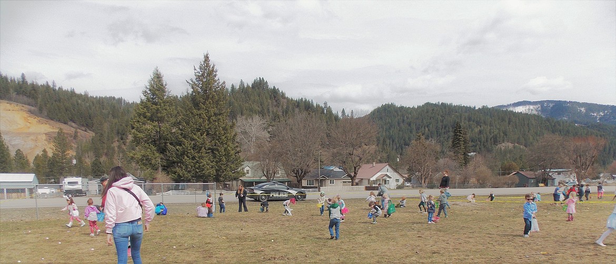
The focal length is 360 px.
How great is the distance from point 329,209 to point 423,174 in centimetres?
6425

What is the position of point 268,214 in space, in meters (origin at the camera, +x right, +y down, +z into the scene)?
(-2.21, 4.68, 20.17)

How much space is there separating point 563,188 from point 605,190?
2999 cm

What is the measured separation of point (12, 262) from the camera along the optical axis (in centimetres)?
913

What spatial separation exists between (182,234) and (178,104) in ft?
188

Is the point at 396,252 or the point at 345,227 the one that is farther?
the point at 345,227

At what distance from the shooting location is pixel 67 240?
40.2 ft

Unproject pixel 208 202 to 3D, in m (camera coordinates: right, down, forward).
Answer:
(-5.42, 3.85, 19.42)

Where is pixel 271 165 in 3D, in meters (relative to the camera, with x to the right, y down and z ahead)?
(-6.09, 5.74, 60.41)

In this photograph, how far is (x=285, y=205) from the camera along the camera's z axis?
19719 mm

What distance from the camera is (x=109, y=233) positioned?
6039mm

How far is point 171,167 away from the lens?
48.8 m

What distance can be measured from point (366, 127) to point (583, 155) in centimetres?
5352

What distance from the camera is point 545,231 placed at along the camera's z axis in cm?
1347

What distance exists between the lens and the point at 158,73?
4903 centimetres

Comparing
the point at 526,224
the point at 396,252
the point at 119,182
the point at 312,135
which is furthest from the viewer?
the point at 312,135

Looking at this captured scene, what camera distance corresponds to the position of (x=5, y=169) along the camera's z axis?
7400 centimetres

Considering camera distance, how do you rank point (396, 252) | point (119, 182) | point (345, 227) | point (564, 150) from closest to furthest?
point (119, 182) < point (396, 252) < point (345, 227) < point (564, 150)

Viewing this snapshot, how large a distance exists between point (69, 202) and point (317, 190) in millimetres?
44219

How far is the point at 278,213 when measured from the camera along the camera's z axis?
2077 cm

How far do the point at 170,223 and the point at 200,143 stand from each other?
106 ft

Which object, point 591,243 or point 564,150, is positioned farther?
point 564,150

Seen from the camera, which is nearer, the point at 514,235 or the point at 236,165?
the point at 514,235
